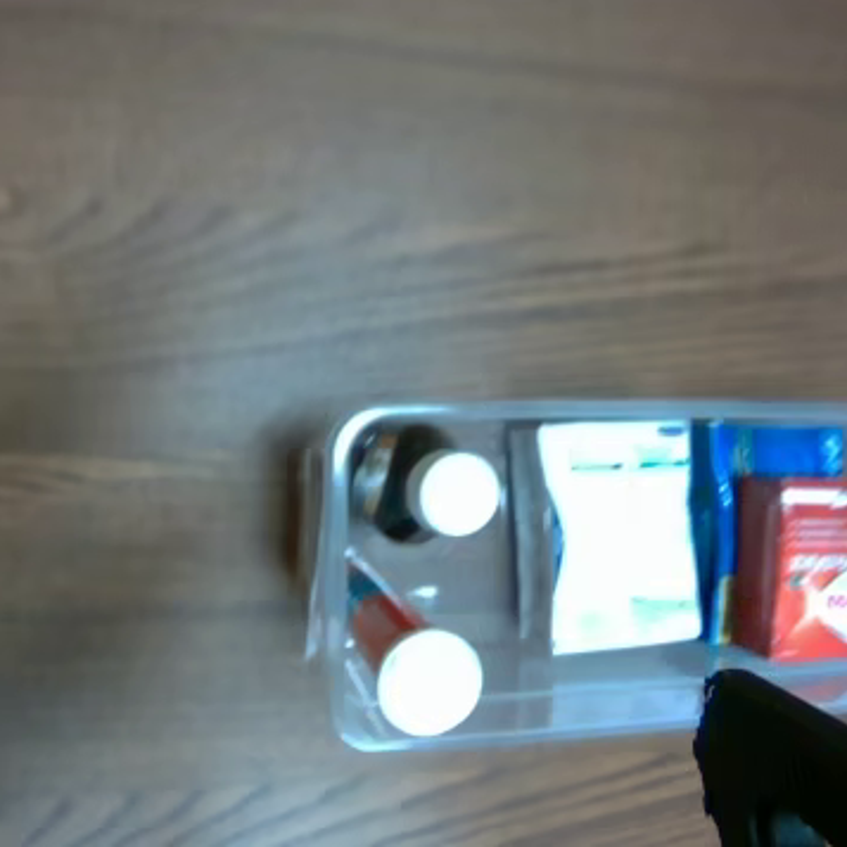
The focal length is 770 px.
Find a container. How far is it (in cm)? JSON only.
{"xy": [570, 696], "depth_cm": 33.2}
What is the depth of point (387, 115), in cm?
38.8
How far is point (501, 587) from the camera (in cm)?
40.1
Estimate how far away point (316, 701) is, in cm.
38.2
